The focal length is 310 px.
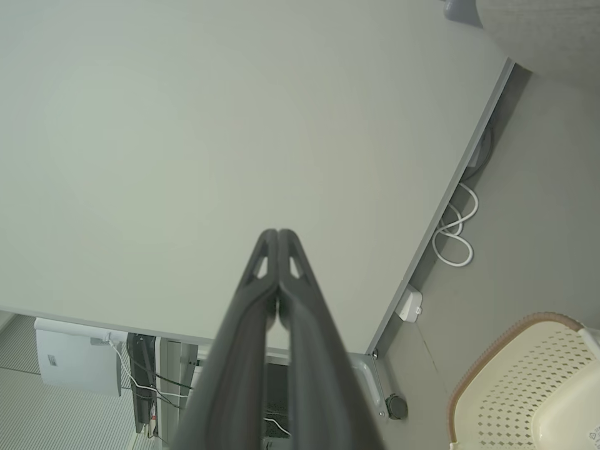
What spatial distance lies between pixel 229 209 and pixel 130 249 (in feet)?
0.94

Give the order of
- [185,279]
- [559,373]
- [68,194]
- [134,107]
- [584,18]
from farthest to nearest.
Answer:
[185,279] → [68,194] → [134,107] → [559,373] → [584,18]

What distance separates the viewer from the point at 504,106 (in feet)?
2.31

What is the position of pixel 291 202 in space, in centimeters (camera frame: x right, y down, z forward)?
(-2.2, -5.3, 73.0)

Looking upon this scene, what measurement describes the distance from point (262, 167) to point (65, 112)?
0.42 meters

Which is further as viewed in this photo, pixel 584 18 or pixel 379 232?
pixel 379 232

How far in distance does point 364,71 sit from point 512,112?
34.8cm

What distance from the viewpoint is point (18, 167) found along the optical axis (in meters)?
0.63

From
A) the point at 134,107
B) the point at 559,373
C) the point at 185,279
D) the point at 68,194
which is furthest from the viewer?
the point at 185,279

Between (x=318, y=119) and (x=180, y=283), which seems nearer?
(x=318, y=119)

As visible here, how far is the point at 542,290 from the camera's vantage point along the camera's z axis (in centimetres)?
55.3

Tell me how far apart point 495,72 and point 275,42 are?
1.468 feet

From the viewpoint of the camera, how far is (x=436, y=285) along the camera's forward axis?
84.6 centimetres

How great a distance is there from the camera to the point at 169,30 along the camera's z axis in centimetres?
53.8

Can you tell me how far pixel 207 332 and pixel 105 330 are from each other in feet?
1.15

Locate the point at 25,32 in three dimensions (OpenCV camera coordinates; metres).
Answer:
(-0.509, -0.360, 0.509)

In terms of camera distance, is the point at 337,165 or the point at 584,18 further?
the point at 337,165

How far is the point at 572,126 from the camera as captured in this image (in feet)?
1.77

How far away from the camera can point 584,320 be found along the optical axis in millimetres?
475

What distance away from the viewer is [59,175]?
0.65 meters

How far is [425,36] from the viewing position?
584mm

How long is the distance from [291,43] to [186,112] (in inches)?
9.72

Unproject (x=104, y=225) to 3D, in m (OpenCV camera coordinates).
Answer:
(-0.483, 0.002, 0.719)
